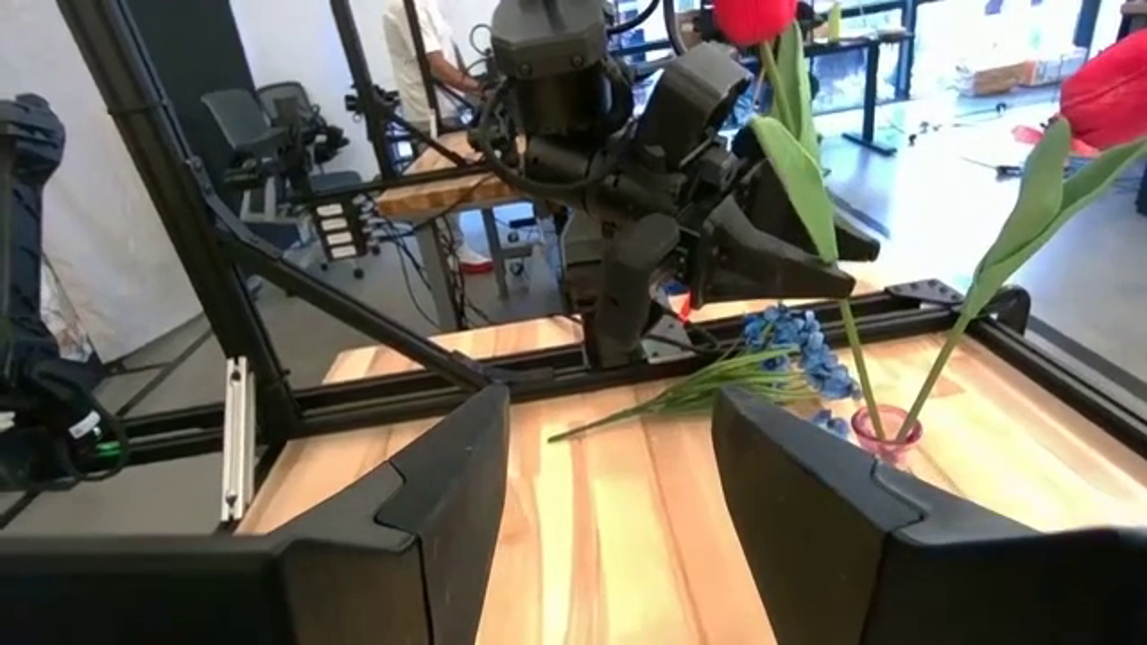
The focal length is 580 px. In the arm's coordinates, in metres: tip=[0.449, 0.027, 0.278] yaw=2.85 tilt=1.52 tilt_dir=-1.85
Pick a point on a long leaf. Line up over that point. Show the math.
Long leaf: pixel (794, 167)
Spot straight below the gripper: below the picture
Error right in the picture ≈ 0.096 m
Error up in the picture ≈ 0.187 m
Picture right, in the arm's axes = (cos(yaw), sin(yaw)) = (cos(2.85), sin(2.85)) = (-0.958, 0.287)
Picture up, in the arm's axes = (-sin(yaw), cos(yaw)) = (-0.287, -0.958)
Move = error right × picture right + error up × picture up = 0.096 × (-0.958, 0.287) + 0.187 × (-0.287, -0.958) = (-0.146, -0.152) m
Target = tip + move = (0.449, 0.027) + (-0.146, -0.152) = (0.303, -0.125) m
Distance to move = √((-0.146)² + (-0.152)²) = 0.211 m
Lined up before the move (within 0.02 m)? 0.211 ≥ 0.02, so no
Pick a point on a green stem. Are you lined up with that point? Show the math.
Green stem: pixel (873, 412)
Spot straight below the gripper: below the picture
Error right in the picture ≈ 0.149 m
Error up in the picture ≈ 0.207 m
Picture right, in the arm's axes = (cos(yaw), sin(yaw)) = (cos(2.85), sin(2.85)) = (-0.958, 0.287)
Picture up, in the arm's axes = (-sin(yaw), cos(yaw)) = (-0.287, -0.958)
Move = error right × picture right + error up × picture up = 0.149 × (-0.958, 0.287) + 0.207 × (-0.287, -0.958) = (-0.202, -0.156) m
Target = tip + move = (0.449, 0.027) + (-0.202, -0.156) = (0.247, -0.129) m
Distance to move = √((-0.202)² + (-0.156)²) = 0.255 m
Lined up (within 0.02 m)? 0.255 ≥ 0.02, so no
